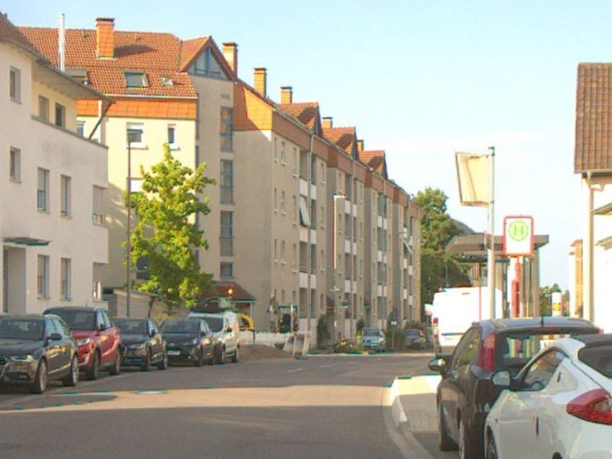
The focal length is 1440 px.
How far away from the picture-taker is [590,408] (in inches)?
361

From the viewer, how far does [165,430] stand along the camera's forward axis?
710 inches

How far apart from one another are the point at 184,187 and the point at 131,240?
431 cm

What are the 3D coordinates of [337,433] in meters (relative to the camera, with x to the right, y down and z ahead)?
(0.40, 2.46, 18.12)

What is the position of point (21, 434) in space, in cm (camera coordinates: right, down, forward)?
(-349, 240, 1737)

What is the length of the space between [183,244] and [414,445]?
183 feet

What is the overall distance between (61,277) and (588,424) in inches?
1623

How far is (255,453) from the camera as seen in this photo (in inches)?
617

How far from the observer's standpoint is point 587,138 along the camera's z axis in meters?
50.0

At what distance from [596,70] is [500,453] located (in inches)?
1680

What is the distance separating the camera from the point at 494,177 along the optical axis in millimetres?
20235

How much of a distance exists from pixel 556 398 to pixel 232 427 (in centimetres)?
946

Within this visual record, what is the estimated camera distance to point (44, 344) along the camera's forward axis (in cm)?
2703

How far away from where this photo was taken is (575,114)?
5097 cm

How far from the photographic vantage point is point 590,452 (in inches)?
356

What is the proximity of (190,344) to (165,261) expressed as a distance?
93.0 ft

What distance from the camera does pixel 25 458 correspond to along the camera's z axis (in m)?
14.6

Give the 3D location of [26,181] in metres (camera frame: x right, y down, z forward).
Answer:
(-8.96, -1.46, 45.63)
